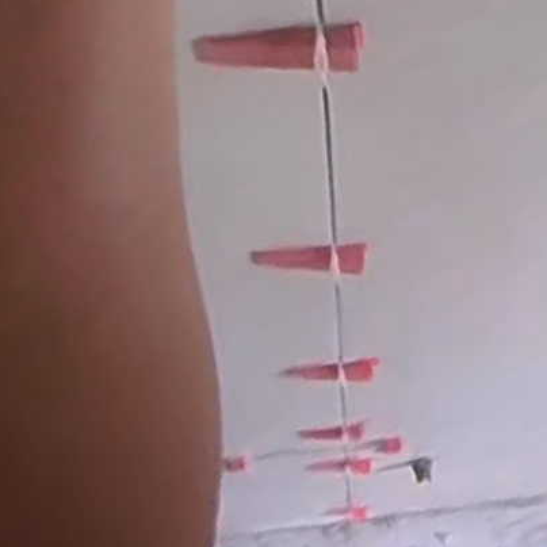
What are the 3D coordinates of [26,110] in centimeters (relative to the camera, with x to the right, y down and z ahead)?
(-4.2, -2.8, 18.5)

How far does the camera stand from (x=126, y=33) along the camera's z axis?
0.629 feet

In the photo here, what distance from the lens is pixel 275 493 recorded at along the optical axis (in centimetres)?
172.0

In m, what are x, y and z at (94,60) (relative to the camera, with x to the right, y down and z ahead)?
(-0.031, -0.037, 0.186)

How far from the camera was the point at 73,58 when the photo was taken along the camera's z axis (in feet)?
0.60

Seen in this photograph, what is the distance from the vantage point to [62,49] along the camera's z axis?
18.1 centimetres

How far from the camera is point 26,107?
184 mm

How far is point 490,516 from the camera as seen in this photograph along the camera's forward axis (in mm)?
1734

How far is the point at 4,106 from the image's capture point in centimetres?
18.4

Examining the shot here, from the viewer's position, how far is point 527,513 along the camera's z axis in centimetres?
174.8

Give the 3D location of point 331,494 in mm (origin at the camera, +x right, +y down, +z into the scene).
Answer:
(92, 344, 1720)

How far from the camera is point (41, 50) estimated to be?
0.590 feet
